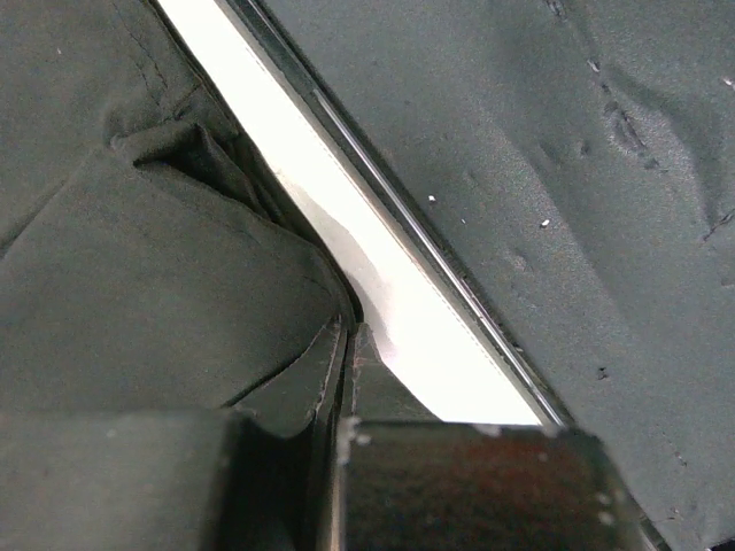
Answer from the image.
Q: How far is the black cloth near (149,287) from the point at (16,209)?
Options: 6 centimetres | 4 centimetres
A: 6 centimetres
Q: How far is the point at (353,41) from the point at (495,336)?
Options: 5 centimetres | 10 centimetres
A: 10 centimetres
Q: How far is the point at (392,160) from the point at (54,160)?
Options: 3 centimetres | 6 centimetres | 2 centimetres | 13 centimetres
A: 13 centimetres
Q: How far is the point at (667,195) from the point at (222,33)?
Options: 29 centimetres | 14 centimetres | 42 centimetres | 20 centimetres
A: 14 centimetres
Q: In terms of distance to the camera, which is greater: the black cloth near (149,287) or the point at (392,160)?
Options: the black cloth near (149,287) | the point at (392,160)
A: the black cloth near (149,287)
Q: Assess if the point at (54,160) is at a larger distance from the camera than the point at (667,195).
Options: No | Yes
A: Yes
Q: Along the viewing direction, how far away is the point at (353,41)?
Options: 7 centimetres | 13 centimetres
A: 13 centimetres
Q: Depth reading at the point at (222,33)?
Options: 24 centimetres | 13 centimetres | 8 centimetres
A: 13 centimetres
